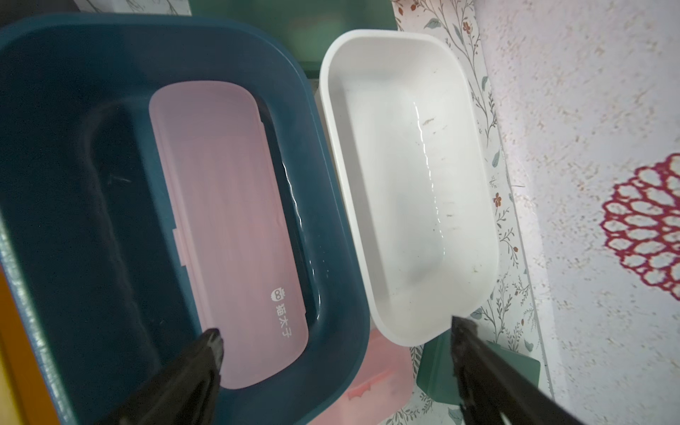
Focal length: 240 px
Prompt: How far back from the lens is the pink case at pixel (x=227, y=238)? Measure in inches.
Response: 7.1 in.

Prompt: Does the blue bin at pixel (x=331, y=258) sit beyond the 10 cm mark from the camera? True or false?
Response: True.

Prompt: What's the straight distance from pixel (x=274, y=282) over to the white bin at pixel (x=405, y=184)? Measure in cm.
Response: 17.9 cm.

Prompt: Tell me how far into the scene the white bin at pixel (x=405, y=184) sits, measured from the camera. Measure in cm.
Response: 28.1 cm.

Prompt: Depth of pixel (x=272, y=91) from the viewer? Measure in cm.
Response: 19.2 cm.

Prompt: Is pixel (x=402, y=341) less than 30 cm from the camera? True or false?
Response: True.

